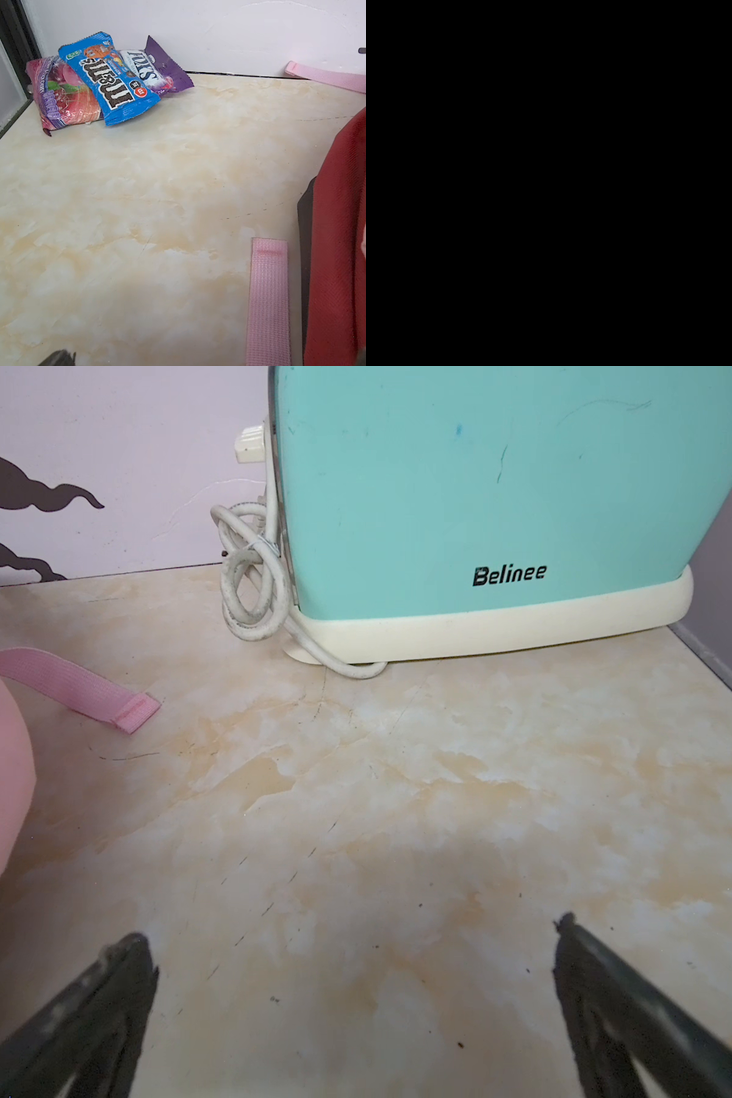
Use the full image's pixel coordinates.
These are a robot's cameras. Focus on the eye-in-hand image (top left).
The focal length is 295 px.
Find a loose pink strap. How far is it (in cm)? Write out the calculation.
Pixel: (267, 349)
Endpoints: (245, 357), (290, 355)
Size in pixels = √((290 − 245)² + (357 − 355)²) = 45 px
True size ≈ 2.6 cm
Distance from the camera = focal length × true size ÷ size in pixels = 295 × 2.6 ÷ 45 = 17.0 cm
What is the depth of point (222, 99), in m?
0.36
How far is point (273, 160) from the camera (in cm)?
28.6
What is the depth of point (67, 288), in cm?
19.8
